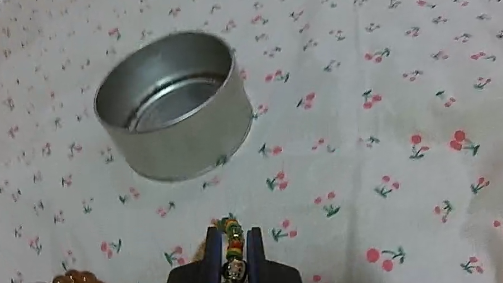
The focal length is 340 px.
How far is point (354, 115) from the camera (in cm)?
19.9
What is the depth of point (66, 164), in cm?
25.3
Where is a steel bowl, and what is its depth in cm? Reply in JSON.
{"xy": [178, 84], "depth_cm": 25.9}
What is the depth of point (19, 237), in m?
0.229
